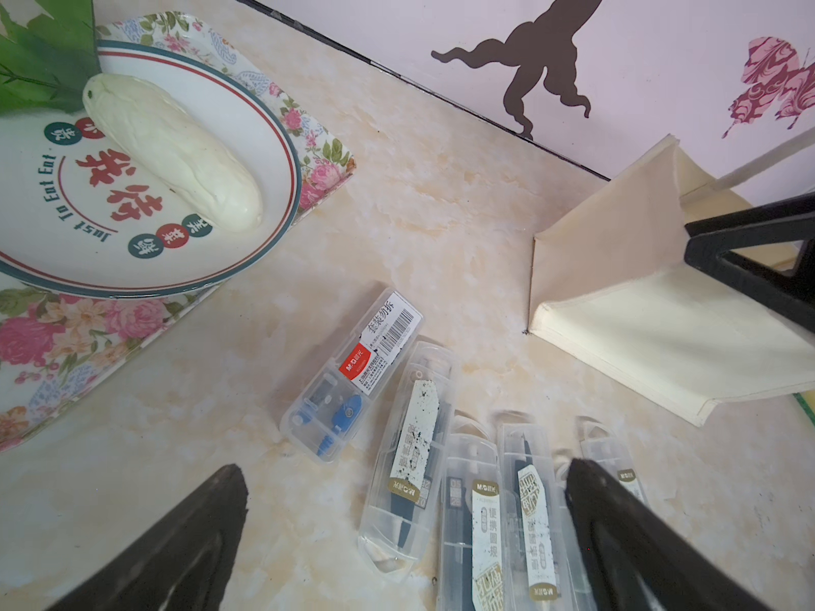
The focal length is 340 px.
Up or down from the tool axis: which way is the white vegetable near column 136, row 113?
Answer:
It's up.
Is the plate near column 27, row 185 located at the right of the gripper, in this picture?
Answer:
No
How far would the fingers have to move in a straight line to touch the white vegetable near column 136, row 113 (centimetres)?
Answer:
Close to 24.6 centimeters.
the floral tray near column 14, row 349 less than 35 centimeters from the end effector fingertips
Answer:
Yes
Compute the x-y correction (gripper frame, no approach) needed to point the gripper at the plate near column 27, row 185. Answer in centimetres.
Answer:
The gripper should go 22.4 centimeters to the left and 5.0 centimeters up.
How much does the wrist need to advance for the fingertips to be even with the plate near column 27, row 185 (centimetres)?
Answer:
Close to 14.7 centimeters.
